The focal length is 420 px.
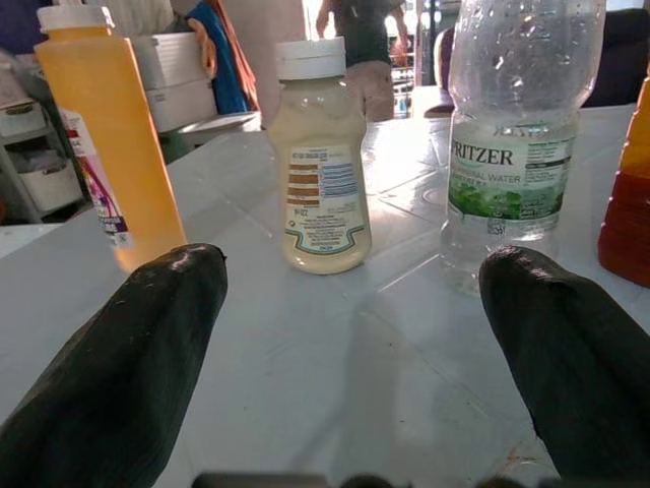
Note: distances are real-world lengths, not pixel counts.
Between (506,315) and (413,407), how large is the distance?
0.102 metres

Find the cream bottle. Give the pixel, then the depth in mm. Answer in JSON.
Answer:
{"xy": [320, 158], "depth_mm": 238}

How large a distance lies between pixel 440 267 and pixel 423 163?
0.799 ft

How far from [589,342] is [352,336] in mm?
164

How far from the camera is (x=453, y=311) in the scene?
0.232 m

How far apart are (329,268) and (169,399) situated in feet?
0.659

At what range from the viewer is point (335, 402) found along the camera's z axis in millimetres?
183

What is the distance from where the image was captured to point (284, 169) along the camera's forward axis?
0.246m

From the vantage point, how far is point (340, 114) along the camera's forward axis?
23.4 cm

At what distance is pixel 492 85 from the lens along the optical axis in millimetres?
186

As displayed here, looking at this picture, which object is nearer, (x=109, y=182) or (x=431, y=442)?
(x=431, y=442)

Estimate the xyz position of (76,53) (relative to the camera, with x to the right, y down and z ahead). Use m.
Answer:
(-0.142, -0.107, 0.232)

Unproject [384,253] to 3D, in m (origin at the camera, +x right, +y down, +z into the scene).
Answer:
(0.040, 0.008, 0.300)

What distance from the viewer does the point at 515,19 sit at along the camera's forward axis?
173mm

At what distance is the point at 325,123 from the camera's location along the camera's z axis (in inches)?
9.14

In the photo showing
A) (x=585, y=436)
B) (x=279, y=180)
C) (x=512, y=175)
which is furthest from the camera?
(x=279, y=180)

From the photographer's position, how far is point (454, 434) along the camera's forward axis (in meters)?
0.163

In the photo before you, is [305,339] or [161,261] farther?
[305,339]
